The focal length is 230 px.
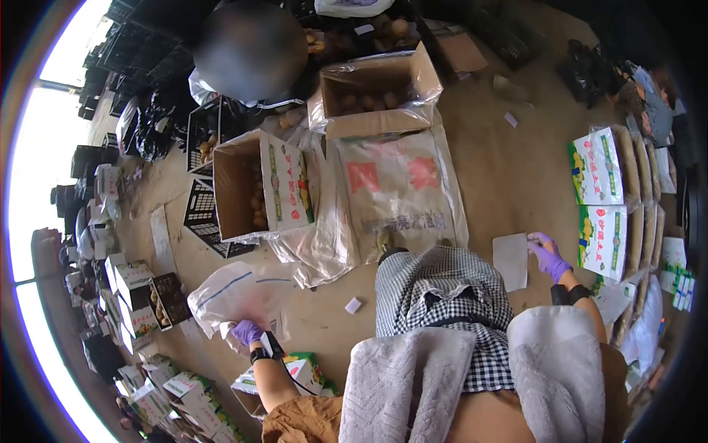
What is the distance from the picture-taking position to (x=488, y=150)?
3.509 ft

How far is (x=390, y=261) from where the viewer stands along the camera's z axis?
0.724 m

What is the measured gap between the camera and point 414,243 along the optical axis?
1172 millimetres

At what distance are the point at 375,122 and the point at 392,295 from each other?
0.665 m

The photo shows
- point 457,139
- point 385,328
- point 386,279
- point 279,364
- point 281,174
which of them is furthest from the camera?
point 457,139

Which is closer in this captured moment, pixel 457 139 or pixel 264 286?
pixel 264 286

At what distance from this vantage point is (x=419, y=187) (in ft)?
3.822

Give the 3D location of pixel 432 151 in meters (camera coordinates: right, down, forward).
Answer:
(0.401, -0.366, 1.123)

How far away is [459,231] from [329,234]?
71.1cm

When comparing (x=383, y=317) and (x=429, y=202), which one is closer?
(x=383, y=317)

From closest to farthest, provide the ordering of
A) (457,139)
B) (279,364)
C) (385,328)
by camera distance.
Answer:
(279,364) < (385,328) < (457,139)

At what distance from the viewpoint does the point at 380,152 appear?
116.4 centimetres

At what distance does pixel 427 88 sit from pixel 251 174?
0.983m

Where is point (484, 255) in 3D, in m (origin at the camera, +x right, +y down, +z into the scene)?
(0.710, 0.195, 1.103)

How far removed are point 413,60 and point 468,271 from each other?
0.910 m

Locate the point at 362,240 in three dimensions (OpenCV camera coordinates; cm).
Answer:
(3.2, 10.8, 123.2)

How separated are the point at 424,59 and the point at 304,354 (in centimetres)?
175.9

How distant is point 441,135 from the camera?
110.0 centimetres

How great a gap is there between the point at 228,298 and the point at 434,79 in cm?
102.8

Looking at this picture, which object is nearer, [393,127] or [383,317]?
[383,317]

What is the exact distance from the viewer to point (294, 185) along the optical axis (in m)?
1.085

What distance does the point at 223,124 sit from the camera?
1.083 meters

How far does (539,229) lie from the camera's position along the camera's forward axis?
3.329 feet
